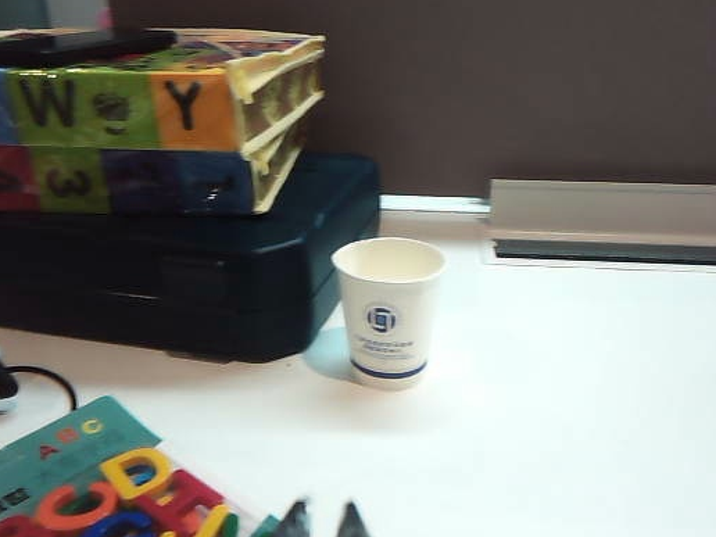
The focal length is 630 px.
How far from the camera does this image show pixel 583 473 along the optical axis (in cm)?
34.6

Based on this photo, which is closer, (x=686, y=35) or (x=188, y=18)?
(x=686, y=35)

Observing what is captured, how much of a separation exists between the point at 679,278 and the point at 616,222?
122mm

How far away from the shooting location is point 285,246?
0.427 m

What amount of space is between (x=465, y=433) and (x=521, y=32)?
1.462 ft

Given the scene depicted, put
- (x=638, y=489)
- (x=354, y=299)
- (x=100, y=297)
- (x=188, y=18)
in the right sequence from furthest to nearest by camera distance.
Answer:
(x=188, y=18)
(x=100, y=297)
(x=354, y=299)
(x=638, y=489)

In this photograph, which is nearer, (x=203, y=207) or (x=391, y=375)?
(x=391, y=375)

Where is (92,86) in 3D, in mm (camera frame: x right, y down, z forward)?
(-171, -117, 417)

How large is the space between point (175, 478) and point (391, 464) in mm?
122

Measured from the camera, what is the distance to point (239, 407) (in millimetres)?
406

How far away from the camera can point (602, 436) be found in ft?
1.228

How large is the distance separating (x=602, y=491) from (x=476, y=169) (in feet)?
1.470

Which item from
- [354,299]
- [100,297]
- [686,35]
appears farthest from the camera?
[686,35]

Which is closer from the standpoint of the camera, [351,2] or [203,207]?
[203,207]

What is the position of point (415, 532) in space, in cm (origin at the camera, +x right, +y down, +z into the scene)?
(2.9, 13.1, 31.1)

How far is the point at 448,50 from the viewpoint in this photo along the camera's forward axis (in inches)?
26.03

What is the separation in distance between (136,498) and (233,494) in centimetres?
6.7

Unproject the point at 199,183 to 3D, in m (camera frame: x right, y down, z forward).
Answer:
(-0.113, -0.061, 0.457)

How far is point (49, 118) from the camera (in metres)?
0.431

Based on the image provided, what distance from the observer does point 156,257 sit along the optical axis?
1.423 ft

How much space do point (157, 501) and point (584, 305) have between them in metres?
0.378

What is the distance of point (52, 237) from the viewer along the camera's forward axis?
45.3 centimetres

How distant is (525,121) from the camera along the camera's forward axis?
26.97 inches
